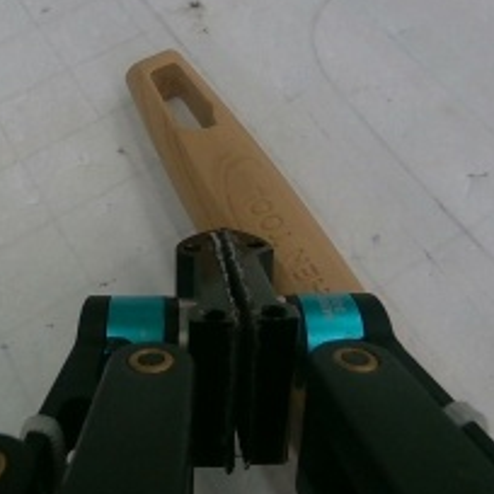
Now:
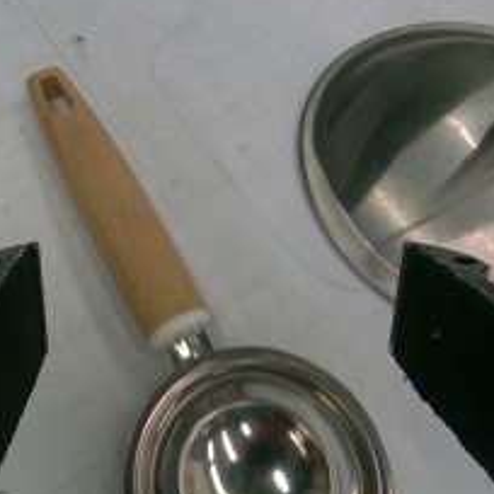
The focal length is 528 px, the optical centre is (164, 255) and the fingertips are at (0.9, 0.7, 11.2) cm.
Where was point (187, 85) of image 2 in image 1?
[373, 75]
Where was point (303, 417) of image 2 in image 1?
out of view
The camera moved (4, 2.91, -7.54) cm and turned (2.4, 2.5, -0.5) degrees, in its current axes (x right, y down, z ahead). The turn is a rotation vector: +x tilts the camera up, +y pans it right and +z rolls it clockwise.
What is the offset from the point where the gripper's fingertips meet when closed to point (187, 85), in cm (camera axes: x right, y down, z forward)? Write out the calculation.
Match in image 1: (373, 75)
Lens distortion: small
With the camera's turn undone = (373, 75) rotated by (-2.4, -2.5, 0.5) degrees = (346, 104)
Parallax in x = 346 − 187 = 159 px
Pixels from centre = 346 − 164 = 182 px
Depth = (focal length × move right − pixels from centre × move ahead) ÷ parallax = (528 × 4 − 182 × (-7.54)) ÷ 159 = (2112 − (-1372.28)) ÷ 159 = 3484.28 ÷ 159 = 21.9 cm
Right of the camera = (x − centre x) × depth ÷ focal length = (187 − 164) × 21.9 ÷ 528 = 1.0 cm
Down from the camera = (y − centre y) × depth ÷ focal length = (85 − 255) × 21.9 ÷ 528 = -7.1 cm
Offset = (right, down, depth) − fingertips = (1.0, -7.1, 21.9) − (0.9, 0.7, 11.2) = (0.1, -7.8, 10.7) cm
Between the fingers? no
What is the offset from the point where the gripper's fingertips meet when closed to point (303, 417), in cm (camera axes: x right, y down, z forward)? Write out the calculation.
Match in image 1: out of view, so can't triangulate
Depth ≈ 15.0 cm
Right of the camera = (x − centre x) × depth ÷ focal length = (303 − 164) × 15.0 ÷ 528 = 3.9 cm
Down from the camera = (y − centre y) × depth ÷ focal length = (417 − 255) × 15.0 ÷ 528 = 4.6 cm
Offset = (right, down, depth) − fingertips = (3.9, 4.6, 15.0) − (0.9, 0.7, 11.2) = (3.0, 3.9, 3.8) cm
Between the fingers? no
